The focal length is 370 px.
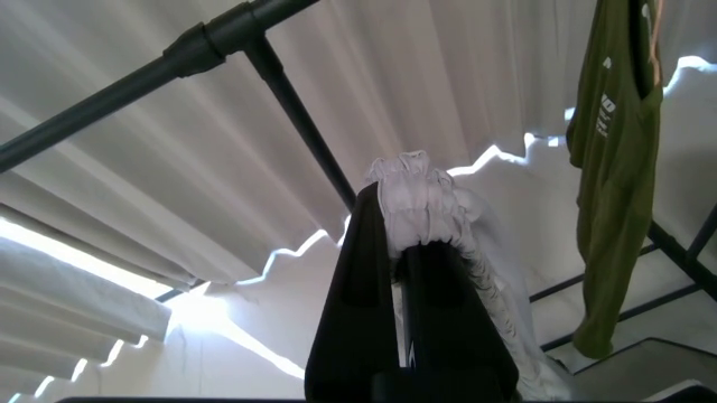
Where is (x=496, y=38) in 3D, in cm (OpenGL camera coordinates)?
(44.2, 51.7, -112.1)

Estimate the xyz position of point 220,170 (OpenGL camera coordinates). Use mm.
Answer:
(-452, 110, -1206)

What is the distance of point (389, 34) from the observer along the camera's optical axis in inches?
40.16

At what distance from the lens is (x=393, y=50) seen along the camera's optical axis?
41.82 inches

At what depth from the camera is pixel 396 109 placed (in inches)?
47.57

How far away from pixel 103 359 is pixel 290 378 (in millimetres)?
1029

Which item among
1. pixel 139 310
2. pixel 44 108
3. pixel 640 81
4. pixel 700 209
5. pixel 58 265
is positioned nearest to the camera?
pixel 640 81

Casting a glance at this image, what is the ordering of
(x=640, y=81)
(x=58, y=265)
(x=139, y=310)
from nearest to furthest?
(x=640, y=81), (x=58, y=265), (x=139, y=310)

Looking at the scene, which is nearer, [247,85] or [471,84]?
[247,85]

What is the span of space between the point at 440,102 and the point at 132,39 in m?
0.93

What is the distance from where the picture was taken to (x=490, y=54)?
3.818ft

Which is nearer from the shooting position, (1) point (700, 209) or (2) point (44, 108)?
(2) point (44, 108)

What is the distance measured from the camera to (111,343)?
1.66 meters

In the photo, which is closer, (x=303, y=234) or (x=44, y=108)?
(x=44, y=108)

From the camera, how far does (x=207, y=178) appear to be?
1.22 m

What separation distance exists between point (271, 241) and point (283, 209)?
206mm

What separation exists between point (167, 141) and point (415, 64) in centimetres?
79.2

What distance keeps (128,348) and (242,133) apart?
126.5 centimetres

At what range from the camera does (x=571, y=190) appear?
4.226 ft

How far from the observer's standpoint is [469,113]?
4.407ft

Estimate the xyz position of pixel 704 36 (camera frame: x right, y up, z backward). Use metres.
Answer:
(1.287, 0.619, -1.319)

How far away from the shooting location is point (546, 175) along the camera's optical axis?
4.493ft

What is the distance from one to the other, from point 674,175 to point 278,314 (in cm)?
151.5
